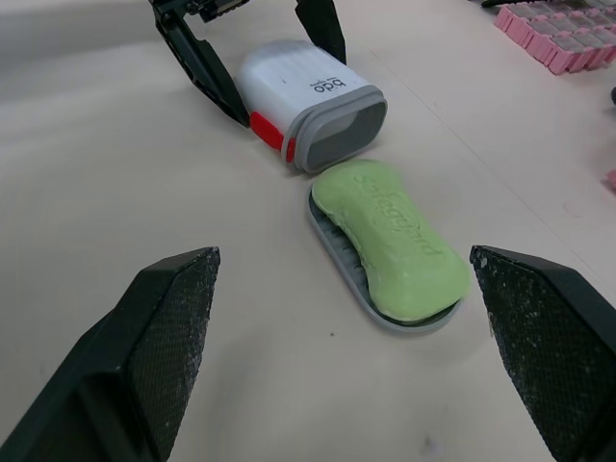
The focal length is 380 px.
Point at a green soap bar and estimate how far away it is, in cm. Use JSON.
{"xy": [418, 276], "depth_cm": 16.7}
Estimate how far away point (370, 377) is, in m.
0.153
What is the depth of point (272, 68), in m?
0.227
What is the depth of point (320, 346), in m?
0.162
